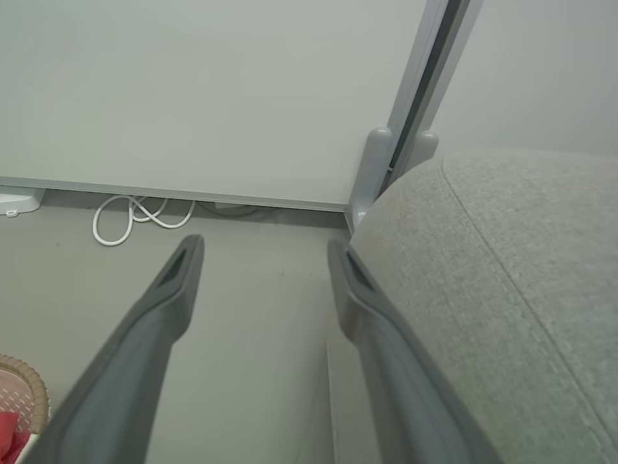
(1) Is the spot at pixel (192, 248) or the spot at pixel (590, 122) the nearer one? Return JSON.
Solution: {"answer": "spot at pixel (192, 248)"}
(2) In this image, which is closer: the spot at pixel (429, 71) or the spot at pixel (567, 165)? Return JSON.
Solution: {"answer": "spot at pixel (567, 165)"}
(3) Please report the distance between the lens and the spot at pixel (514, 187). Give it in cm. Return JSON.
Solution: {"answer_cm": 21.4}
